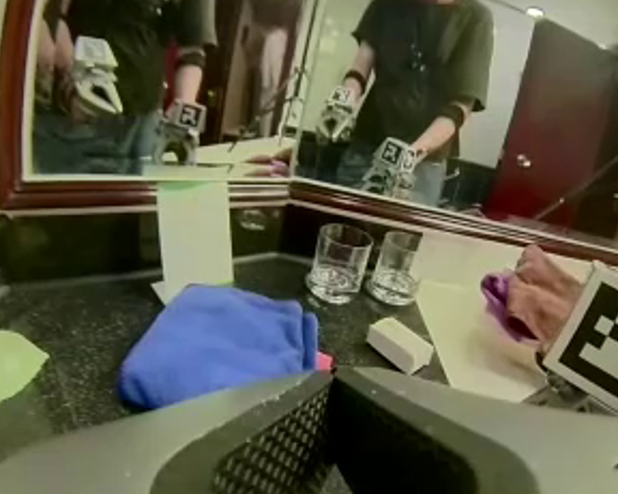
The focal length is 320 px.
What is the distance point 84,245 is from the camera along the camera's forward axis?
353 mm

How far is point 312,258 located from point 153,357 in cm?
32.5

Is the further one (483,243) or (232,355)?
(483,243)

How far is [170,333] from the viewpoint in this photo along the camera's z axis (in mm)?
297

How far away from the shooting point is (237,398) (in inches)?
3.60

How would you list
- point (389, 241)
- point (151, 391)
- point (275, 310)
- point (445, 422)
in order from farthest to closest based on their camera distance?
point (389, 241), point (275, 310), point (151, 391), point (445, 422)

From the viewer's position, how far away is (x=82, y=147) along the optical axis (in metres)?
0.32

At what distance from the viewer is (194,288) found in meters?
0.35

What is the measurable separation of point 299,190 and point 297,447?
442 millimetres

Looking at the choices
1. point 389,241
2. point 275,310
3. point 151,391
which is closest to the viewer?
point 151,391

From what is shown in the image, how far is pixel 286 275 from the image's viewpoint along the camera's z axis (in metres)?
0.50

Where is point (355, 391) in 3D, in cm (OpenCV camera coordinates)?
(1.4, 4.5, 9.6)

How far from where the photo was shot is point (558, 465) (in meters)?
0.05

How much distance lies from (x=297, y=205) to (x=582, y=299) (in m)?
0.42

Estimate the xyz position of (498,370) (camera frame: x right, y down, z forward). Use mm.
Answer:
(241, 165, 372)

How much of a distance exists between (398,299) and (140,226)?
1.224 ft

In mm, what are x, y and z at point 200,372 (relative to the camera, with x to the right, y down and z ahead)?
(-94, 110, 270)

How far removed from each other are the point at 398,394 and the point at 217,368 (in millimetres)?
224

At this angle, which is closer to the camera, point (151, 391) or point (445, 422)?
point (445, 422)

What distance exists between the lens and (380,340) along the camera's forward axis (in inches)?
14.68

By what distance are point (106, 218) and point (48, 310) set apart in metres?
0.12

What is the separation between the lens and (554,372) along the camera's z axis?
0.488ft

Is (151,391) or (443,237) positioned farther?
(443,237)
